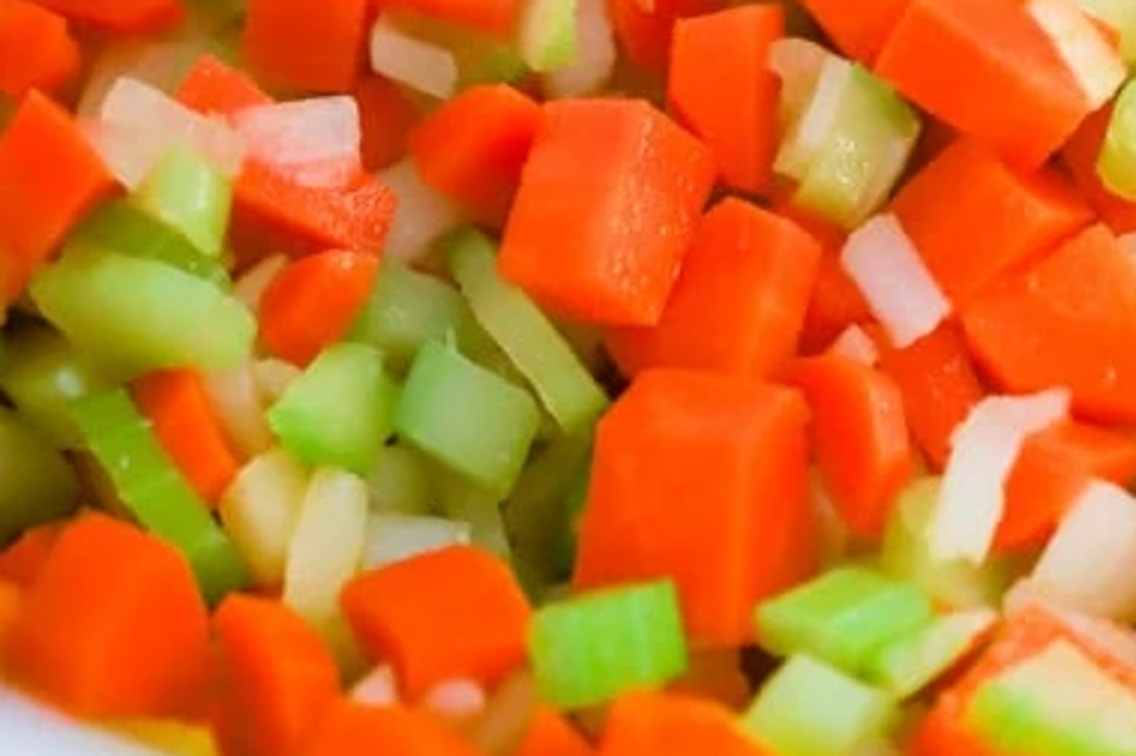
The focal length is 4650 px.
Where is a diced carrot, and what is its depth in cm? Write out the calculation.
Position in the image: (702, 496)
Edges: (699, 643), (702, 370)
Apparent span = √((702 - 699)² + (643 - 370)²) = 273 px
Physical span ≈ 1.3 cm
Distance from the camera = focal length · physical span / apparent span = 4650 · 1.3 / 273 = 22.1 cm
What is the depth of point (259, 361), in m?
0.233
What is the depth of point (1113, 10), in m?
0.243
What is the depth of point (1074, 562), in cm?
22.7
